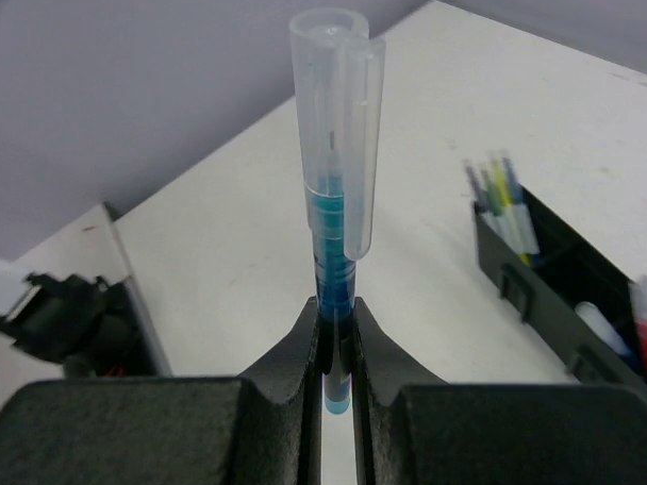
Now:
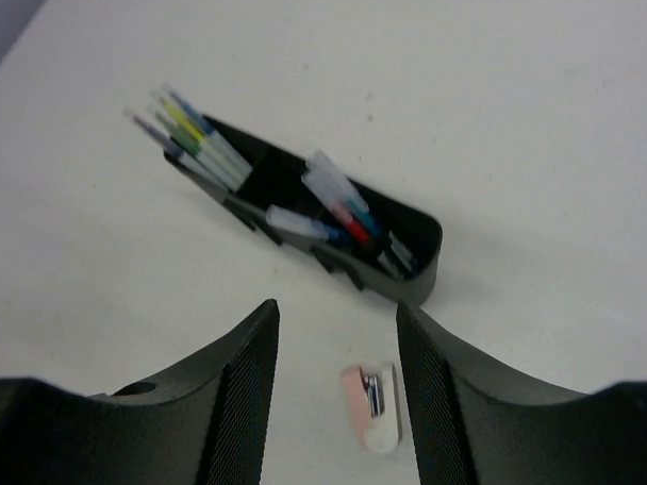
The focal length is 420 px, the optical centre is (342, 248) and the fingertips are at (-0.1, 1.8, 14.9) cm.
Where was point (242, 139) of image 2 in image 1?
[554, 225]
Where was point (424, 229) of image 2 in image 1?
out of view
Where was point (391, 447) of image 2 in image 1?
out of view
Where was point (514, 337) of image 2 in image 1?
out of view
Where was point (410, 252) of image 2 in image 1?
out of view
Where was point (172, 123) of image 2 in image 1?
[492, 183]
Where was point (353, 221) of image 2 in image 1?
out of view
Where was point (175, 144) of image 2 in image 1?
[486, 199]
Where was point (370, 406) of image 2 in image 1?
out of view
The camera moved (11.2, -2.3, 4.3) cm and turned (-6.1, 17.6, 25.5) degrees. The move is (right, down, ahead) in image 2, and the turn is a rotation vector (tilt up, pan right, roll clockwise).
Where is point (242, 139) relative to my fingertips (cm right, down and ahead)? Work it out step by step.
In image 1: (554, 225)
Lens distortion: small
With the camera's turn undone = (554, 225) rotated by (6.1, -17.6, -25.5) degrees = (379, 129)
Disparity in x = 379 - 242 = 137 px
Pixels from centre = 379 - 342 = 37 px
Depth = (focal length × move right - pixels from centre × move ahead) / disparity = (420 × 11.2 - 37 × 4.3) / 137 = (4704 - 159.1) / 137 = 4544.9 / 137 = 33.2 cm
Right of the camera = (x - centre x) × depth / focal length = (242 - 342) × 33.2 / 420 = -7.9 cm
Down from the camera = (y - centre y) × depth / focal length = (139 - 248) × 33.2 / 420 = -8.6 cm
From the fingertips = (right, down, depth) - fingertips = (-7.9, -8.6, 33.2) - (-0.1, 1.8, 14.9) = (-7.8, -10.4, 18.3) cm
Would closing now pinch that exact spot? no
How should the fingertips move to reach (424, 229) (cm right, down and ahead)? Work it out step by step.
In image 1: out of view, so can't triangulate
Estimated depth ≈ 29.1 cm
Right of the camera = (x - centre x) × depth / focal length = (424 - 342) × 29.1 / 420 = 5.7 cm
Down from the camera = (y - centre y) × depth / focal length = (229 - 248) × 29.1 / 420 = -1.3 cm
From the fingertips = (right, down, depth) - fingertips = (5.7, -1.3, 29.1) - (-0.1, 1.8, 14.9) = (5.8, -3.1, 14.2) cm
Would closing now pinch that exact spot? no
